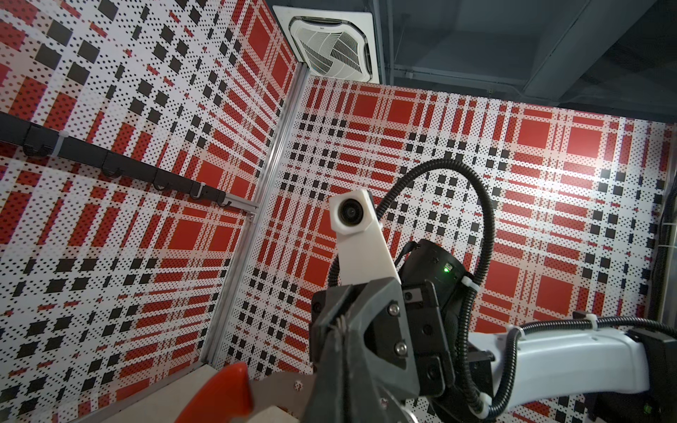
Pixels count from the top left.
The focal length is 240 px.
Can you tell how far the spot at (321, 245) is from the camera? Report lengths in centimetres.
73.3
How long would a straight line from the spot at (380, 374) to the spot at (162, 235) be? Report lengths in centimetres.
59.8
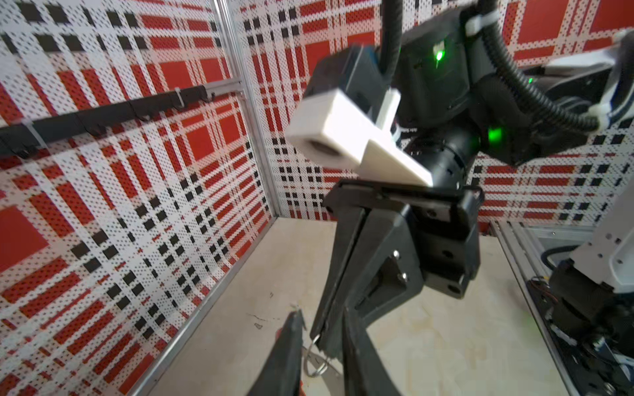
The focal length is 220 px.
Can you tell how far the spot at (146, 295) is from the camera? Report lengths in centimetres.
49.0
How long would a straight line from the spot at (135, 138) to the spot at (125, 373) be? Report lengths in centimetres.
45.1
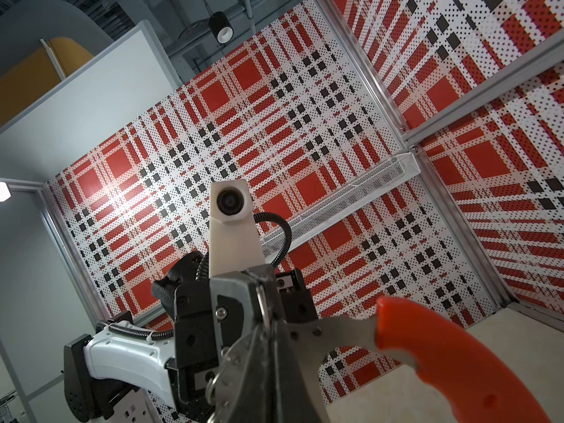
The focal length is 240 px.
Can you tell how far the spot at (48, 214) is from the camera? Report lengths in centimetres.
71.7
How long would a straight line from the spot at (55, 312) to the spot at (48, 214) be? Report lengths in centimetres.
30.8
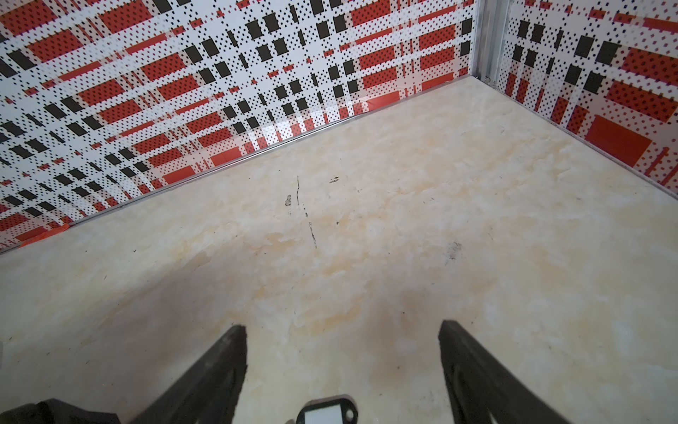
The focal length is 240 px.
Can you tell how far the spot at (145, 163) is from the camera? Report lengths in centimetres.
50.5
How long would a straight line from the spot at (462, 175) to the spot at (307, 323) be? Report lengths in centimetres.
24.6
